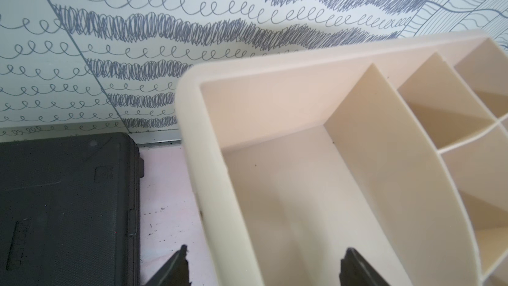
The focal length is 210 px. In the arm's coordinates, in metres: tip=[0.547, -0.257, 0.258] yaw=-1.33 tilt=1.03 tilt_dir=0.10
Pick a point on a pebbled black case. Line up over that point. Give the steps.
Pebbled black case: pixel (54, 214)
Where the gripper would land: (231, 271)
Offset right in the picture ~ -0.194 m
Offset up in the picture ~ 0.049 m
Picture right, in the arm's axes = (cos(yaw), sin(yaw)) = (cos(-1.33), sin(-1.33)) = (0.238, -0.971)
Picture up, in the arm's axes = (-sin(yaw), cos(yaw)) = (0.971, 0.238)
Move = offset right * picture right + offset up * picture up = -0.194 * (0.238, -0.971) + 0.049 * (0.971, 0.238) = (0.001, 0.200) m
Target = tip + move = (0.547, -0.257) + (0.001, 0.200) = (0.548, -0.057) m
Length of the move = sqrt(0.001**2 + 0.200**2) = 0.200 m
Lined up before the move (within 0.02 m)? 0.200 >= 0.02, so no
